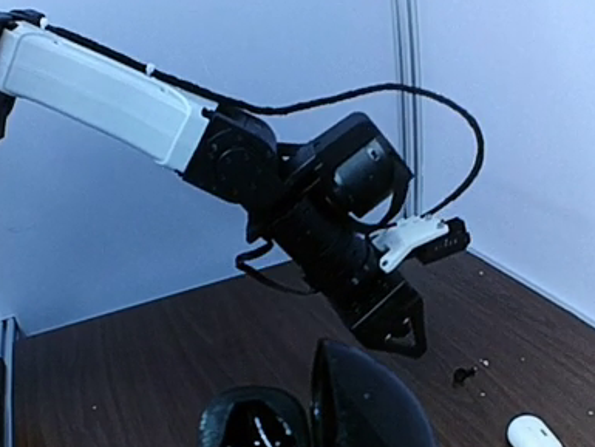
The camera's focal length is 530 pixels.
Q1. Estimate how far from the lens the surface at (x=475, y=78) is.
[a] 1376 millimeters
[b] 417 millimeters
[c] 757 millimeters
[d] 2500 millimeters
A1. [c]

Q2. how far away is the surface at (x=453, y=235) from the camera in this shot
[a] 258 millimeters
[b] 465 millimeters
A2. [b]

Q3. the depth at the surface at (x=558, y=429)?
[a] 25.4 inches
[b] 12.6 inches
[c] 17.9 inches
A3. [c]

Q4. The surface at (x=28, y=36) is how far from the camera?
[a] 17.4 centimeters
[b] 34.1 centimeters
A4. [b]

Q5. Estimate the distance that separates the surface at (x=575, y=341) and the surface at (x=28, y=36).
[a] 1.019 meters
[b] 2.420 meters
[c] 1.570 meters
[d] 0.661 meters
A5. [d]

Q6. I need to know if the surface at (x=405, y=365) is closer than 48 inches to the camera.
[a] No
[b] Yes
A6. [b]

